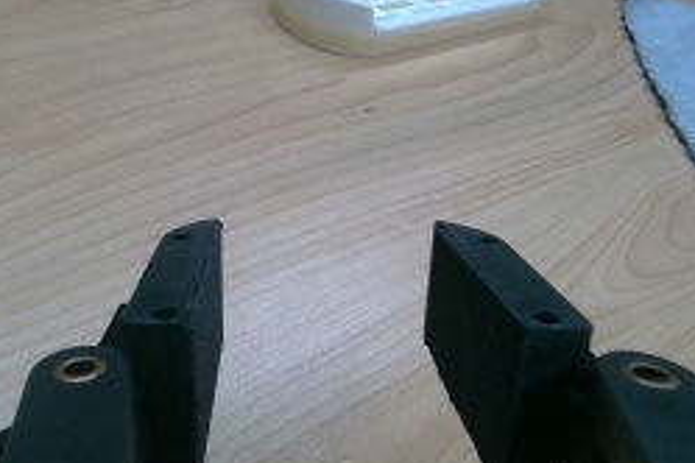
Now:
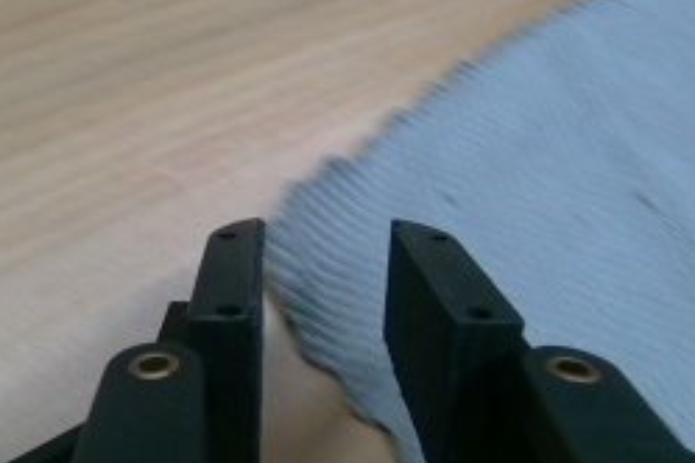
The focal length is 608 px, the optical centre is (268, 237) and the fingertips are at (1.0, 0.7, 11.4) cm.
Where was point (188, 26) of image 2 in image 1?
[388, 135]
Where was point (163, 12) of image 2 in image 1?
[370, 125]
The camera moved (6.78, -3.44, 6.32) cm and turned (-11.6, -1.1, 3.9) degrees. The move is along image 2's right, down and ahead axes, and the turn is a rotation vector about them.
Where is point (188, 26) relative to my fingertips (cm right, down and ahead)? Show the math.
Match in image 1: (388, 135)
Lens distortion: small
With the camera's turn undone = (388, 135) rotated by (11.6, 1.1, -3.9) degrees = (396, -8)
Shift in x = 396 - 188 = 208 px
Pixels from centre = 396 - 268 = 128 px
Depth = (focal length * move right - pixels from centre * move ahead) / shift = (608 * 6.78 - 128 * 6.32) / 208 = (4122.24 - 808.96) / 208 = 3313.28 / 208 = 15.9 cm
Right of the camera = (x - centre x) * depth / focal length = (188 - 268) * 15.9 / 608 = -2.1 cm
Down from the camera = (y - centre y) * depth / focal length = (26 - 237) * 15.9 / 608 = -5.5 cm
From the fingertips = (right, down, depth) - fingertips = (-2.1, -5.5, 15.9) - (1.0, 0.7, 11.4) = (-3.1, -6.2, 4.5) cm
If I closed now, would that point be between the fingertips? no
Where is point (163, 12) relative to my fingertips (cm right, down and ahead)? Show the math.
Match in image 1: (370, 125)
Lens distortion: small
With the camera's turn undone = (370, 125) rotated by (11.6, 1.1, -3.9) degrees = (376, -17)
Shift in x = 376 - 163 = 213 px
Pixels from centre = 376 - 268 = 108 px
Depth = (focal length * move right - pixels from centre * move ahead) / shift = (608 * 6.78 - 108 * 6.32) / 213 = (4122.24 - 682.56) / 213 = 3439.68 / 213 = 16.1 cm
Right of the camera = (x - centre x) * depth / focal length = (163 - 268) * 16.1 / 608 = -2.8 cm
Down from the camera = (y - centre y) * depth / focal length = (12 - 237) * 16.1 / 608 = -6.0 cm
From the fingertips = (right, down, depth) - fingertips = (-2.8, -6.0, 16.1) - (1.0, 0.7, 11.4) = (-3.8, -6.7, 4.7) cm
If I closed now, would that point be between the fingertips? no
